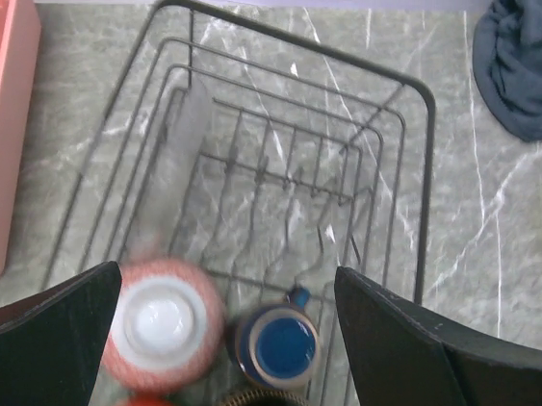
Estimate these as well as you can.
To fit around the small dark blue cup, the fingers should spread 5.9 centimeters.
